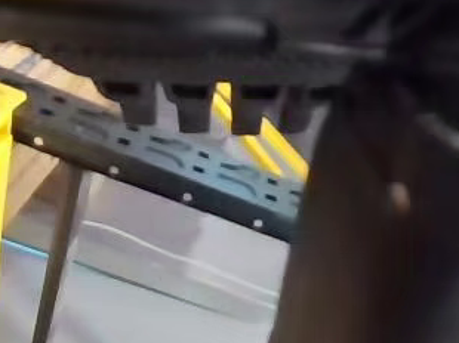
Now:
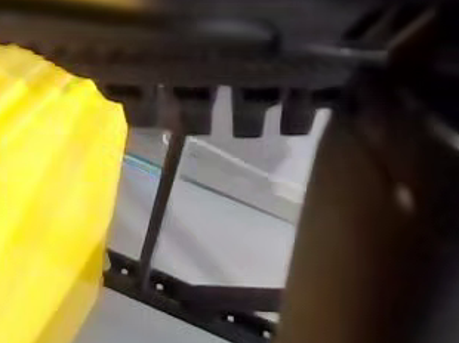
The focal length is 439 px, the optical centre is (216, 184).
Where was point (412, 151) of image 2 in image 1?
on the gripper
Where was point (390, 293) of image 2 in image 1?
on the gripper
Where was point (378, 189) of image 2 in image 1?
on the gripper
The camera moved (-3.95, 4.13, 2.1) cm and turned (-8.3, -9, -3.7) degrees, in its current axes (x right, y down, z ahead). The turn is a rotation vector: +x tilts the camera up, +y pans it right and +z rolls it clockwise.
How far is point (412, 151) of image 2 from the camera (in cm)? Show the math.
In image 1: it moves with the camera, so can't triangulate
Depth by eye ≈ 4.3 cm
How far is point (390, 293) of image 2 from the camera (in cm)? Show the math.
In image 1: it moves with the camera, so can't triangulate
Depth by eye ≈ 4.6 cm
